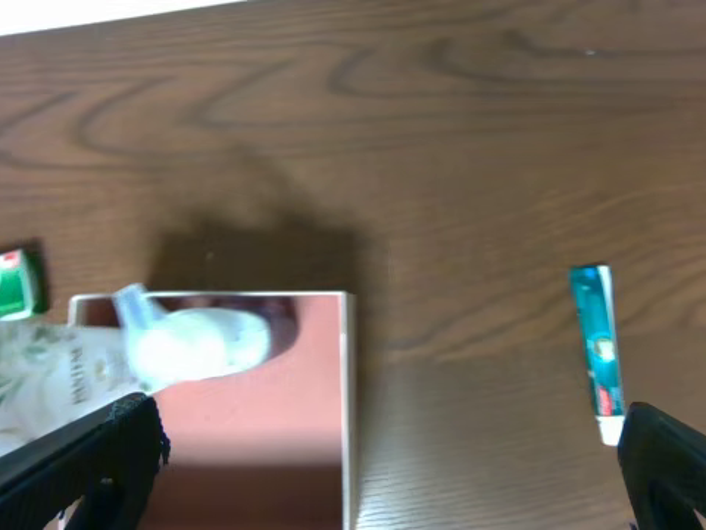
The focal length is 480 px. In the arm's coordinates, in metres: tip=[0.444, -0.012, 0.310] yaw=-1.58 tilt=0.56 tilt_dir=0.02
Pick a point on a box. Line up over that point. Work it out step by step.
Box: pixel (259, 473)
Going straight down, the gripper lands at: (393, 353)
Gap right in the picture ≈ -0.113 m
Gap up in the picture ≈ -0.101 m
Picture right, in the arm's axes = (cos(yaw), sin(yaw)) = (cos(-1.58), sin(-1.58)) = (-0.009, -1.000)
Picture up, in the arm's axes = (-sin(yaw), cos(yaw)) = (1.000, -0.009)
Move = gap right × picture right + gap up × picture up = -0.113 × (-0.009, -1.000) + (-0.101) × (1.000, -0.009) = (-0.100, 0.114) m
Target = tip + move = (0.444, -0.012) + (-0.100, 0.114) = (0.344, 0.102) m
Distance to move = √((-0.100)² + 0.114²) = 0.152 m
Lined up before the move (within 0.02 m)? 0.152 ≥ 0.02, so no
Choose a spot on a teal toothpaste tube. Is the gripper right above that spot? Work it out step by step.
Teal toothpaste tube: pixel (592, 287)
Going straight down, the gripper lands at: (393, 353)
Gap right in the picture ≈ 0.168 m
Gap up in the picture ≈ 0.055 m
Picture right, in the arm's axes = (cos(yaw), sin(yaw)) = (cos(-1.58), sin(-1.58)) = (-0.009, -1.000)
Picture up, in the arm's axes = (-sin(yaw), cos(yaw)) = (1.000, -0.009)
Move = gap right × picture right + gap up × picture up = 0.168 × (-0.009, -1.000) + 0.055 × (1.000, -0.009) = (0.053, -0.168) m
Target = tip + move = (0.444, -0.012) + (0.053, -0.168) = (0.497, -0.180) m
Distance to move = √(0.053² + (-0.168)²) = 0.176 m
Lined up (within 0.02 m)? 0.176 ≥ 0.02, so no
